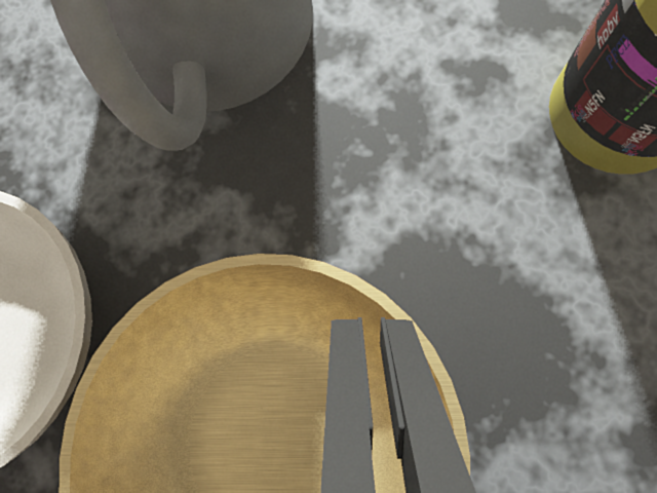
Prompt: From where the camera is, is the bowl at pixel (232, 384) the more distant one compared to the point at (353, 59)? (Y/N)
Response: N

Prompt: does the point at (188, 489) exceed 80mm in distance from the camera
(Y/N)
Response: Y

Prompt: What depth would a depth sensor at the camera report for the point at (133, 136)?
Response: 195mm

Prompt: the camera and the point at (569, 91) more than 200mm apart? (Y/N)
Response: N

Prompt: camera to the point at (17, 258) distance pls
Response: 183mm

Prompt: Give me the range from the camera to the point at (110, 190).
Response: 191mm

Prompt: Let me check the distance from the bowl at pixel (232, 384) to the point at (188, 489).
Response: 33mm

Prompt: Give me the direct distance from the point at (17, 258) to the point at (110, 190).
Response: 39mm

